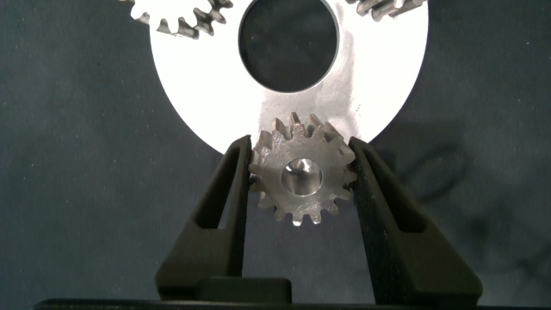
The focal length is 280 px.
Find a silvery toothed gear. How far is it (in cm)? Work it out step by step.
Position in the image: (303, 155)
Endpoints: (253, 173), (349, 164)
Apparent span = √((349 - 253)² + (173 - 164)²) = 96 px
Real span ≈ 3.7 cm
Depth = focal length · real span / apparent span = 280 · 3.7 / 96 = 10.8 cm
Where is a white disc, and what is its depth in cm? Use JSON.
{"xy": [228, 108], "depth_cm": 14.9}
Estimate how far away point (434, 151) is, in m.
0.166
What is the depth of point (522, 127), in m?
0.162
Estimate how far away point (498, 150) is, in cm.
16.6
